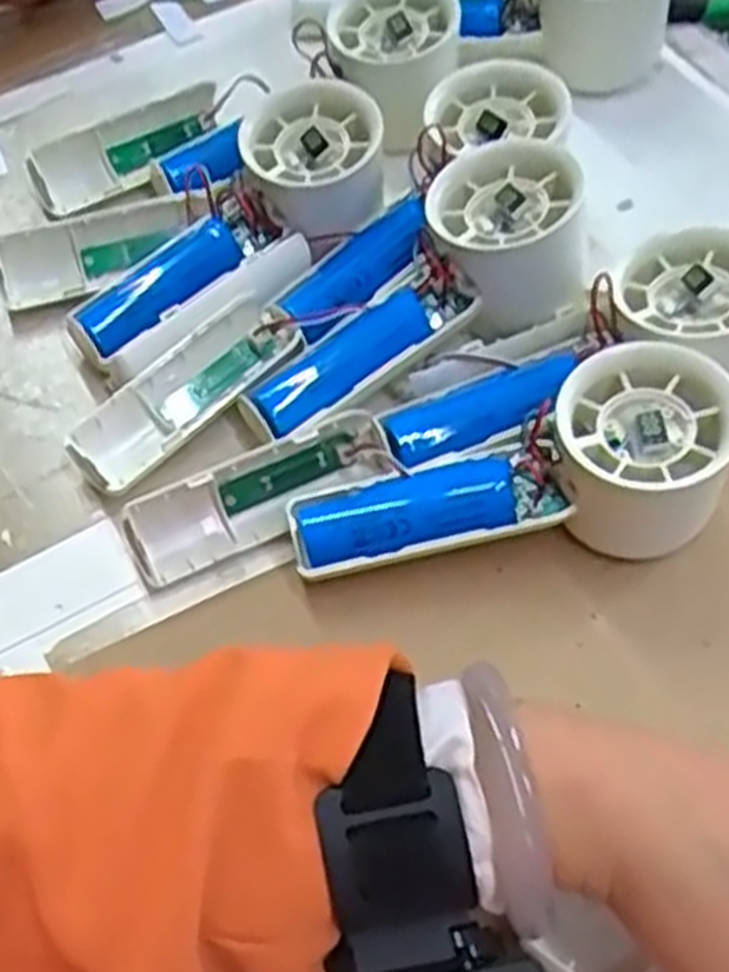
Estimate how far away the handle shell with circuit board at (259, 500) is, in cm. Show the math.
Edges: (132, 551), (388, 442)
Actual size ≈ 10.1 cm
Apparent size = √((388 - 132)² + (551 - 442)²) = 278 px
Focal length ≈ 1060 px
Distance = focal length × actual size / apparent size = 1060 × 10.1 / 278 = 38.5 cm
